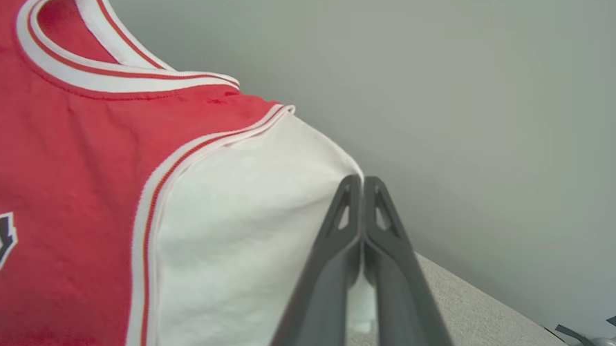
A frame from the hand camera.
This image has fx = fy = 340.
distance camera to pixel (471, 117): 418 mm.
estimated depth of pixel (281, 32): 519 mm.
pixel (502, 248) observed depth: 510 mm.
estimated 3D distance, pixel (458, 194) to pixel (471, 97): 165 mm.
